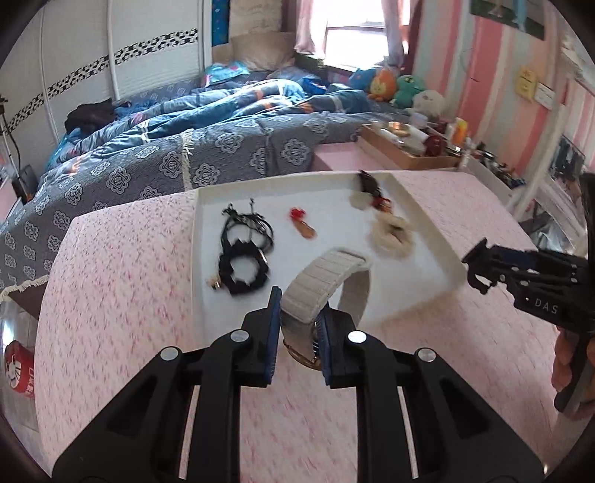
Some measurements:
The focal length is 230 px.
Estimate the real-world distance between the surface at (457,122) and the surface at (324,104). Use a full sentence.

Going straight from the surface at (457,122) to the surface at (324,104) covers 55 centimeters.

In the actual world, the surface at (415,103) is how far from the surface at (346,51)? Use a full sentence.

A straight line from the surface at (415,103) to the surface at (346,51) would be 115 centimeters long.

What's the 3D distance the surface at (467,380) to the surface at (294,370)? Use a full sentence.

The distance from the surface at (467,380) to the surface at (294,370) is 21 centimeters.

Can you tell how far the surface at (324,104) is from the camera? Use a full sentence.

By my estimate, the surface at (324,104) is 84 centimeters from the camera.

Guess how far the surface at (232,327) is from the lens. Use a full sentence.

By my estimate, the surface at (232,327) is 22 centimeters from the camera.

What's the distance from my viewpoint to the surface at (457,122)? Use a full sentence.

Looking through the camera, the surface at (457,122) is about 63 centimeters away.

The surface at (415,103) or the surface at (346,51), farther from camera? Use a full sentence.

Comparing how far the surface at (415,103) and the surface at (346,51) are from the camera, the farther is the surface at (346,51).

